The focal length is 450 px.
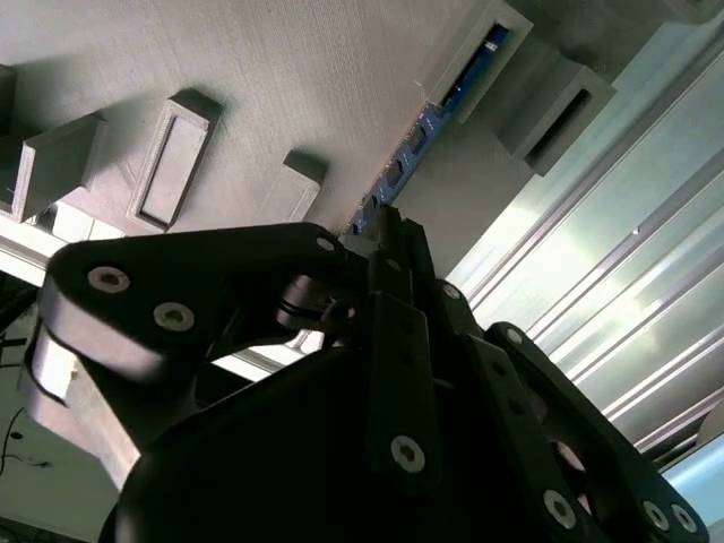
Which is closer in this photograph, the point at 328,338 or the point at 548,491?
the point at 548,491

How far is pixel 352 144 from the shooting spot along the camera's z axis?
0.179 m

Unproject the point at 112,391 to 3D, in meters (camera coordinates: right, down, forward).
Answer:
(-0.039, 0.020, 0.070)

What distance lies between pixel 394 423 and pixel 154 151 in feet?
0.487

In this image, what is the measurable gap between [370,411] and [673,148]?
183 mm

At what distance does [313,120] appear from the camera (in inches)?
6.86

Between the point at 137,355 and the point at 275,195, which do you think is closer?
the point at 137,355

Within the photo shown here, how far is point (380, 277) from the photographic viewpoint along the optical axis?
11.5 cm

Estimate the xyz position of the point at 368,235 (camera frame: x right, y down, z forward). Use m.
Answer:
(0.003, -0.011, 0.159)

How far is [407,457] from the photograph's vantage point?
6.7 cm

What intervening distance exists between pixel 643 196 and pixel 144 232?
8.78 inches

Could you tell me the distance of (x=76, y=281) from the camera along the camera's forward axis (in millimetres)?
73

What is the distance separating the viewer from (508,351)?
118 millimetres

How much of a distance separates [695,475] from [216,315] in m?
0.267

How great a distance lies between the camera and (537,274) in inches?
8.50

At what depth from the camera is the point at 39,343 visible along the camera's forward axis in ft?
0.255

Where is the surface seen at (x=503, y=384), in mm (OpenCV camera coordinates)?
(29, 24, 92)

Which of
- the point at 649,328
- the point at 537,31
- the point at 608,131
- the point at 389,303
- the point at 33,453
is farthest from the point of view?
the point at 33,453

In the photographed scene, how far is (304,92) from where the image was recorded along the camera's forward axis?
0.169 m

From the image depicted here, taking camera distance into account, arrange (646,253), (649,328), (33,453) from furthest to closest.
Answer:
(33,453) → (649,328) → (646,253)

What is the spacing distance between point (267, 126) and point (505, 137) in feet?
0.300

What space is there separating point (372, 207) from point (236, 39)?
0.257 feet

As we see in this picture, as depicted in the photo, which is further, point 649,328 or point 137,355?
point 649,328
